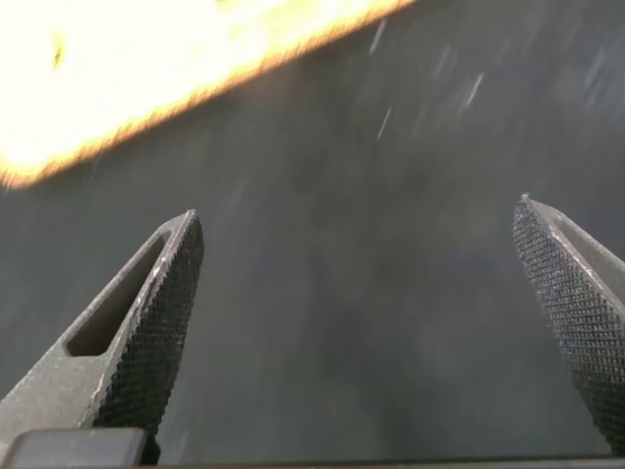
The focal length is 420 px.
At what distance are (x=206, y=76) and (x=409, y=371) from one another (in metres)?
0.27

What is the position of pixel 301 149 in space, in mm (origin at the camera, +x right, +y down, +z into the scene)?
(-8, -67, 330)

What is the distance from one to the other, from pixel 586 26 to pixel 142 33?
1.228 feet

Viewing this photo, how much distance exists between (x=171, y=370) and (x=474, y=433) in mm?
248

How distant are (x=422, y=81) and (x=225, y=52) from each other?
15.7cm

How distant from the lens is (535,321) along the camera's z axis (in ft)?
0.95

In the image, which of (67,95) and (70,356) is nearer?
(70,356)

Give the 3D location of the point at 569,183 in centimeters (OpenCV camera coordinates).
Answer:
(19.6, -3.9, 31.2)

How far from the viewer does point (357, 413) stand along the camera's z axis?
0.28 m

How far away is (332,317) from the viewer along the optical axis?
0.980ft

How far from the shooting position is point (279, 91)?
0.34 metres

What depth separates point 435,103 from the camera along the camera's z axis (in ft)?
1.09

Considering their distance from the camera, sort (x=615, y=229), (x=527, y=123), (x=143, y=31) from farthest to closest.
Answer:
(x=143, y=31), (x=527, y=123), (x=615, y=229)

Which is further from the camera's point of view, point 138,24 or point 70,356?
point 138,24

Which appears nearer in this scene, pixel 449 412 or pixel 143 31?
pixel 449 412

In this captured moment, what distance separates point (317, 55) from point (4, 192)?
275 mm

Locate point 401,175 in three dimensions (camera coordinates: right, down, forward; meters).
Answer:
(0.069, -0.045, 0.321)

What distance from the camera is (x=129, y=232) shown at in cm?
32.3

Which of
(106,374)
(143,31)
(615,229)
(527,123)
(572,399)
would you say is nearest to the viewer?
(106,374)

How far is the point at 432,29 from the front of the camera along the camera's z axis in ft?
1.15

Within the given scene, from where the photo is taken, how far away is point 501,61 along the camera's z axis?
1.116ft

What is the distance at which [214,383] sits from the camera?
0.29 metres

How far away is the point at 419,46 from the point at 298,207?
0.564 feet
